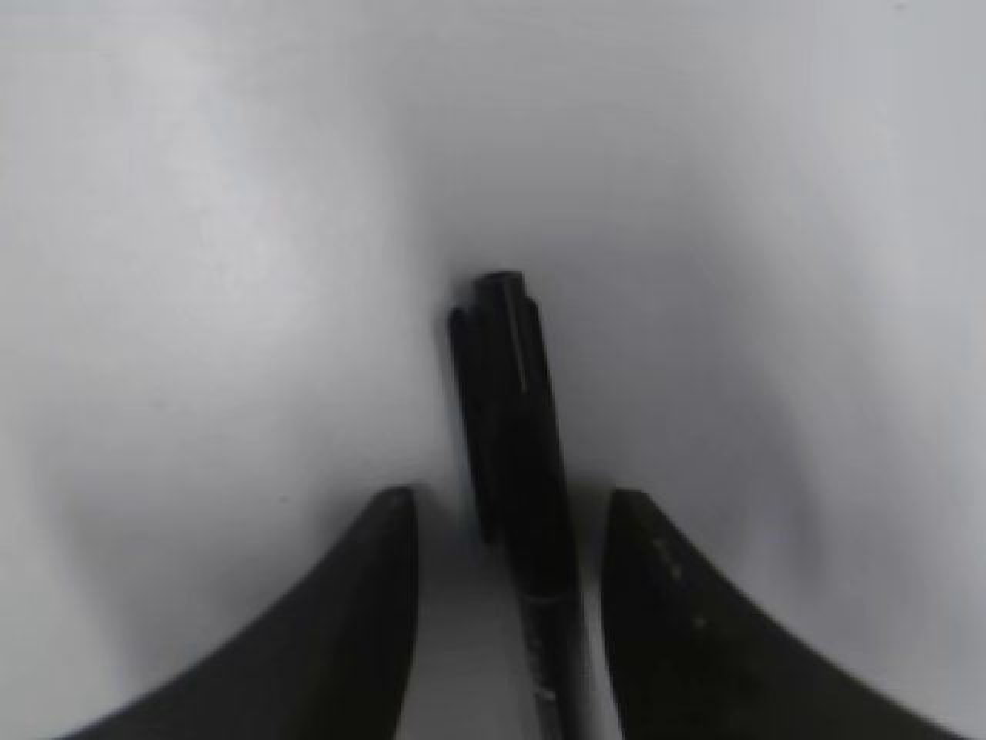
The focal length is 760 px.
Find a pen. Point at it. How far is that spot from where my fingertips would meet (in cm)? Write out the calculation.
Where the fingertips would meet: pixel (510, 568), depth ≈ 12.0 cm
Pen: pixel (498, 343), depth ≈ 10.4 cm
Ahead = object depth - fingertip depth = 10.4 - 12.0 = -1.6 cm
Right of the fingertips ≈ -0.2 cm
Down from the fingertips ≈ -3.6 cm
Total distance = √(ahead² + right² + down²) = √((-1.6)² + (-0.2)² + (-3.6)²) = 3.9 cm
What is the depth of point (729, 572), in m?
0.127
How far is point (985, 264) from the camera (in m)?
0.117
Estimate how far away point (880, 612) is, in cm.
13.3
